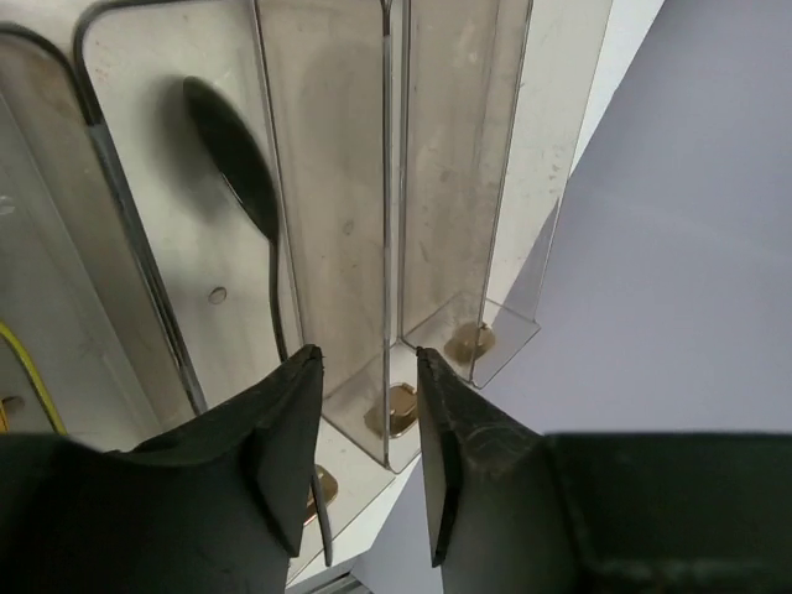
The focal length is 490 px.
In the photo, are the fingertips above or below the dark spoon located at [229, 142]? Below.
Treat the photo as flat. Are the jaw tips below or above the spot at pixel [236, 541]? Above.
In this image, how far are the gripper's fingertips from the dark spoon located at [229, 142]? 9.5 cm.
